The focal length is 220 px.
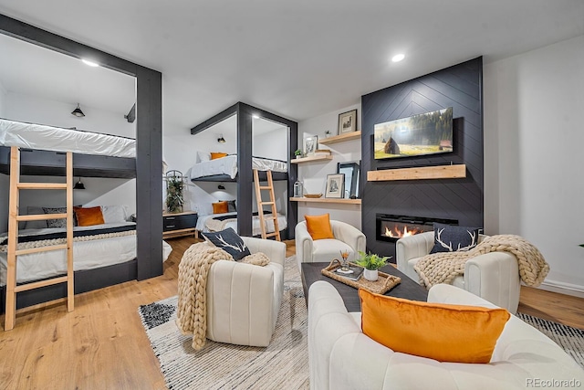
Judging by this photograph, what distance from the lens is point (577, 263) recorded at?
225 centimetres

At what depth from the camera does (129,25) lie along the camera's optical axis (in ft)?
6.77

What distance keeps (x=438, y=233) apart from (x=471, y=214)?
2.31ft

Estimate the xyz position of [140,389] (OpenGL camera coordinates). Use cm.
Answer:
(-88, -113, -125)

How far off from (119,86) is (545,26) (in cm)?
517

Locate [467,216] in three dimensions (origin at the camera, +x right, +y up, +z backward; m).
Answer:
(2.18, -0.27, -2.66)

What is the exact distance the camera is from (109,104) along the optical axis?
12.6 ft

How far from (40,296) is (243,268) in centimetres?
234

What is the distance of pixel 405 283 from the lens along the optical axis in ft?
5.53

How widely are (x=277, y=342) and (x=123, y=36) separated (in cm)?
323

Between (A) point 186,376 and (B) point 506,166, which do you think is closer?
(A) point 186,376

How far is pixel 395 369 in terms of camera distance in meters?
0.56

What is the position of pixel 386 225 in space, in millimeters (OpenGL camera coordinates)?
(1481, -472, -3373)

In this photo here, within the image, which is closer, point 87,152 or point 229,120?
point 87,152

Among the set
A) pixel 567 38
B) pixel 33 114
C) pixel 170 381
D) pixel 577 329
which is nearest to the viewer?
pixel 170 381

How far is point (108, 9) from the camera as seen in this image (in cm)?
189

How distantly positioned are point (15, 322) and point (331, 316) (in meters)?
2.82

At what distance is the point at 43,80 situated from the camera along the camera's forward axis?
118 inches

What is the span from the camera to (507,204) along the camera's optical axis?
2.57m

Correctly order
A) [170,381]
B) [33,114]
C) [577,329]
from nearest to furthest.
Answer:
[170,381] → [577,329] → [33,114]

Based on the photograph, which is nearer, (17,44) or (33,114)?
(17,44)

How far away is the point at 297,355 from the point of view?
149 cm

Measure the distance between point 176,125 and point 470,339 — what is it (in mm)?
5893
